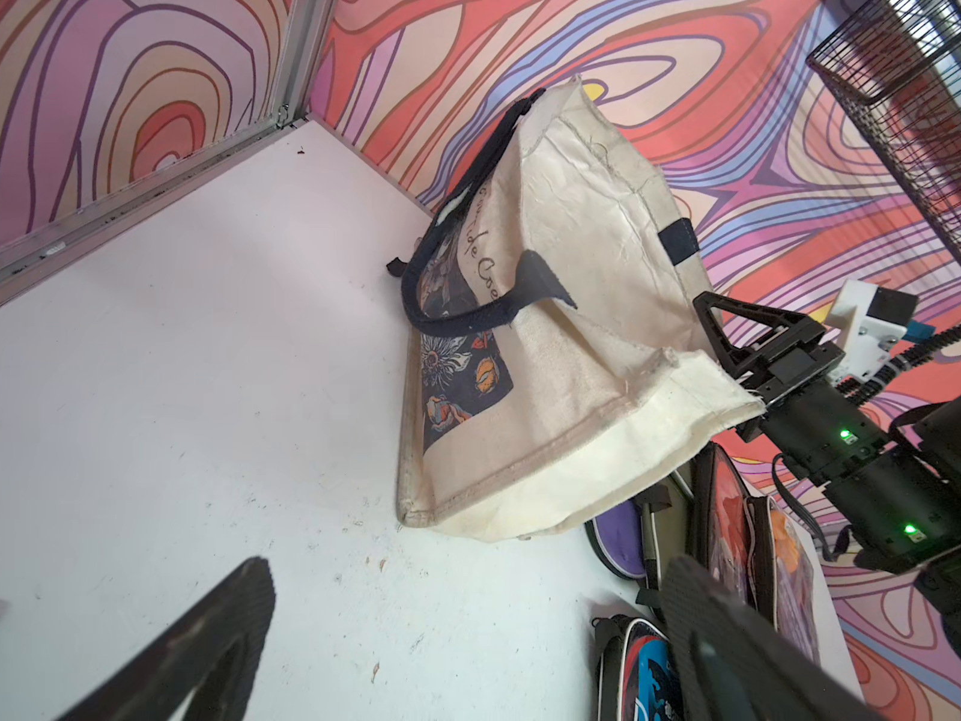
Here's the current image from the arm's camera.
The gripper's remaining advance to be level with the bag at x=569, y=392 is 0.146m.
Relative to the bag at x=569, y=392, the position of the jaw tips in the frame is lower.
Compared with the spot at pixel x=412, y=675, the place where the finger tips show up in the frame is higher.
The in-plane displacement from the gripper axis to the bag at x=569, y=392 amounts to 0.064m right and 0.041m down.
